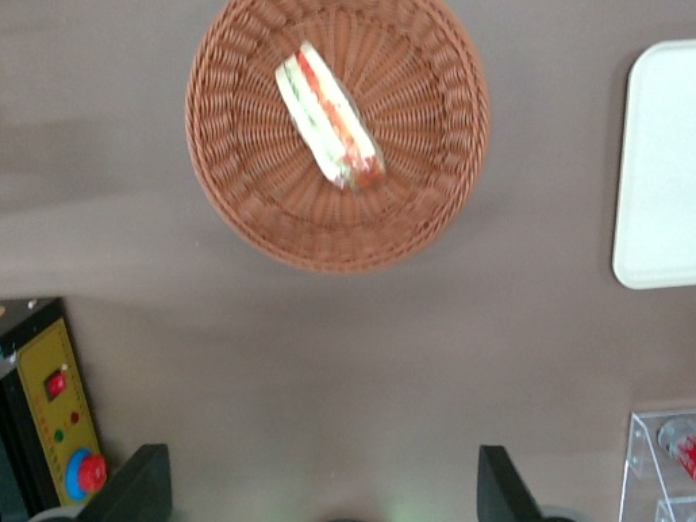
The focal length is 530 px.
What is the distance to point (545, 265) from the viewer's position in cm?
60.7

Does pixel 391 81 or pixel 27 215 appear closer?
pixel 391 81

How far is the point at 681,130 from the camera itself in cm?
56.0

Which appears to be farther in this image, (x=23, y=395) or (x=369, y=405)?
(x=369, y=405)

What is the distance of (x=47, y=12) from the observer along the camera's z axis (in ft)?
1.779

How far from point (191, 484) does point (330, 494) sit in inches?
7.40

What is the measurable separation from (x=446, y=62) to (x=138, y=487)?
0.485 metres

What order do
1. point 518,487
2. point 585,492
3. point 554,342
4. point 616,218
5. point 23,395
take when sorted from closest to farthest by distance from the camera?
point 518,487 < point 23,395 < point 616,218 < point 554,342 < point 585,492

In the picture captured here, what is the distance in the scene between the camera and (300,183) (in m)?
0.577

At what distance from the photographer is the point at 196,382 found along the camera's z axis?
65.5cm

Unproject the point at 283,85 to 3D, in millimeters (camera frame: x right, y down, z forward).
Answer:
(-60, -163, 499)

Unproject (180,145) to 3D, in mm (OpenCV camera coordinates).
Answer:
(-180, -124, 576)

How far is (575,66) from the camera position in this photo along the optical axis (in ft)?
1.794

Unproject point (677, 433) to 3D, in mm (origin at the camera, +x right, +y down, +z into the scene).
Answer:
(421, 220, 640)

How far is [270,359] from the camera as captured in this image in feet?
2.115

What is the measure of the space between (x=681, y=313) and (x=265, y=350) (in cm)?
51.1

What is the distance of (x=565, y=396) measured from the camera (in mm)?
654

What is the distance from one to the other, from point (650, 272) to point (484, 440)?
293 mm

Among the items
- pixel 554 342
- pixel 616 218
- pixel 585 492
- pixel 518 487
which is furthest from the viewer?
pixel 585 492

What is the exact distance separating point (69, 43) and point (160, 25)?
95 millimetres

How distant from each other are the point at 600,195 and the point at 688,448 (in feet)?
1.099

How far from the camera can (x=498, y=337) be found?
2.076ft

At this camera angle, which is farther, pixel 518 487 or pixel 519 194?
pixel 519 194
